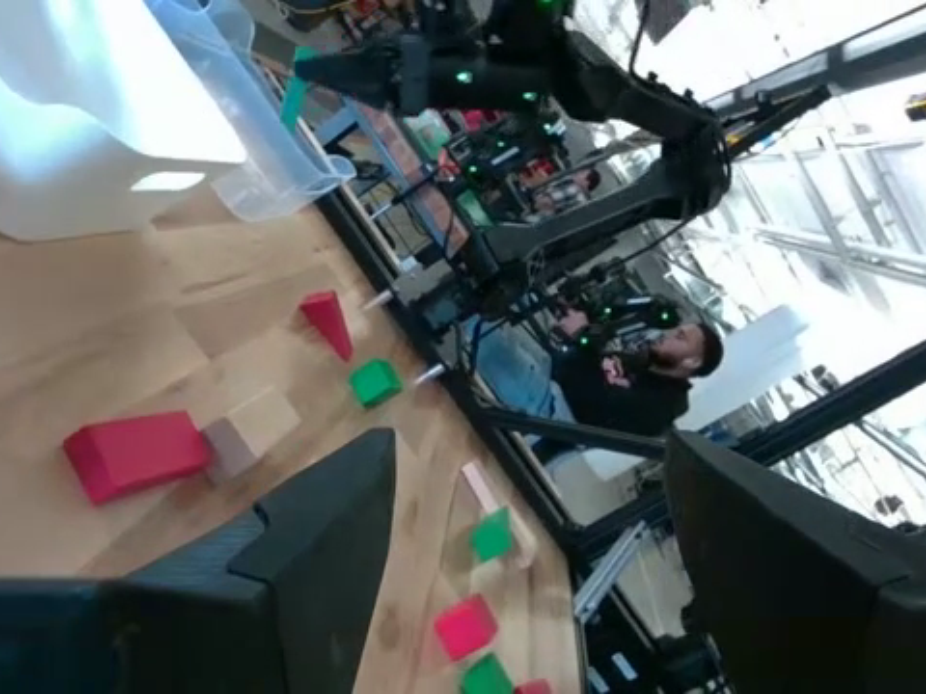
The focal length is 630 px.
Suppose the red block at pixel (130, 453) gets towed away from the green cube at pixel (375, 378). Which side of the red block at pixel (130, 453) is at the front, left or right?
left
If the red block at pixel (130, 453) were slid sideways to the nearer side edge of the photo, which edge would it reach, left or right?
left
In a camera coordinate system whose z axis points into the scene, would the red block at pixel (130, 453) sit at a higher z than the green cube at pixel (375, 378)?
no
